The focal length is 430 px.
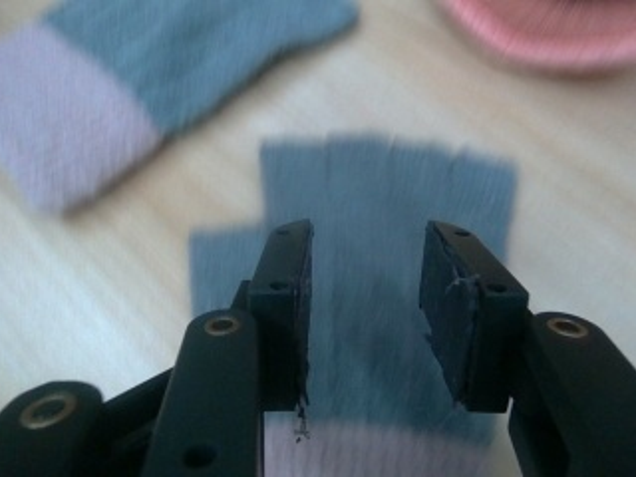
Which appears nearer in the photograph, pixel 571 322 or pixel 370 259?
pixel 571 322

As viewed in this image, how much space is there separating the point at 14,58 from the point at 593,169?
9.13 inches

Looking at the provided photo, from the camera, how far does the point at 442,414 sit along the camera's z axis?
132 mm

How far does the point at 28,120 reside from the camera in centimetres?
15.9

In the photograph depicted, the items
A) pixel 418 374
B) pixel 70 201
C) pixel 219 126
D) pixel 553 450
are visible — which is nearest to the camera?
pixel 553 450

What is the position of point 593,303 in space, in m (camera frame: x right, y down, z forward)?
(0.096, 0.023, 0.148)

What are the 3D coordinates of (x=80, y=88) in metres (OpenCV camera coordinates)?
(-0.091, -0.057, 0.165)

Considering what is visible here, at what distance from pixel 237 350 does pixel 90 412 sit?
2.0 cm

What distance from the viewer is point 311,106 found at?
178mm

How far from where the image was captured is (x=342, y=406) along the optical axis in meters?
0.136

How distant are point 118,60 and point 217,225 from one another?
8.0cm

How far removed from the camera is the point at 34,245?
16.1cm

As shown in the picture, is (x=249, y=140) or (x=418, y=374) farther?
(x=249, y=140)

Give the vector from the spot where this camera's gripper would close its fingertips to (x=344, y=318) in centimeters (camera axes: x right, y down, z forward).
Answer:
(-0.2, 1.9, 2.3)

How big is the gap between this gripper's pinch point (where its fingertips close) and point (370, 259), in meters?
0.031

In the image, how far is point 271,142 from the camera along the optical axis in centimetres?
17.3

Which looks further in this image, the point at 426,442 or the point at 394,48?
the point at 394,48

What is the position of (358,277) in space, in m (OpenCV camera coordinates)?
(0.013, 0.013, 0.141)

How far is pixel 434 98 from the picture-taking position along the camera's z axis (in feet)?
0.584

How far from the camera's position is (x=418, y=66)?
18.4 centimetres

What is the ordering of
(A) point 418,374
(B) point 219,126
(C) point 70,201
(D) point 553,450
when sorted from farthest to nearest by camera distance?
(B) point 219,126 → (C) point 70,201 → (A) point 418,374 → (D) point 553,450

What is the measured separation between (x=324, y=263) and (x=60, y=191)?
0.317 ft

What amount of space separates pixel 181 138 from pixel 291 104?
4.6cm

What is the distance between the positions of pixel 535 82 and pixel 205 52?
137mm

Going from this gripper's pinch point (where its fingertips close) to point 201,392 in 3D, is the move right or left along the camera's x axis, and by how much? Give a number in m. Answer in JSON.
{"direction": "left", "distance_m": 0.026}

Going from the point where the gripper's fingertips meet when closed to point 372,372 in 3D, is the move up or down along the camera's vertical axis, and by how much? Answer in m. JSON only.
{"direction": "down", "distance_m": 0.037}

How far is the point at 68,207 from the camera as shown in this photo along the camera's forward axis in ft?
0.536
